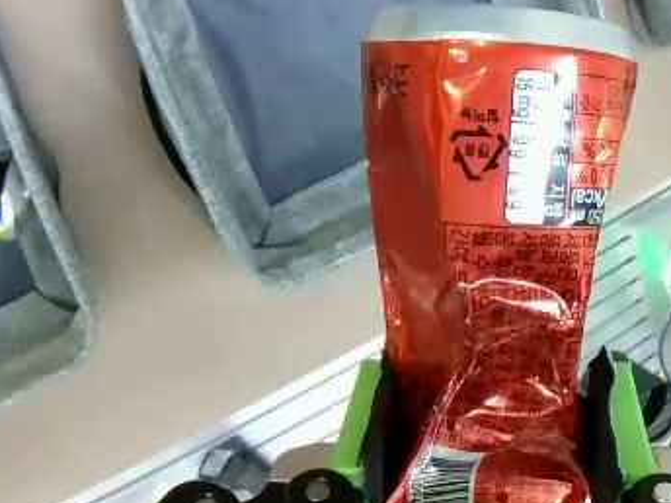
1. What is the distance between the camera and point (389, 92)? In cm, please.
11.7 centimeters
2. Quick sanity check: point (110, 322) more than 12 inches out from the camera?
yes
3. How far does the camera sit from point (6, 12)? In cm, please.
40.1 centimeters
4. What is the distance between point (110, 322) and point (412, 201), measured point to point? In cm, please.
39.0 centimeters
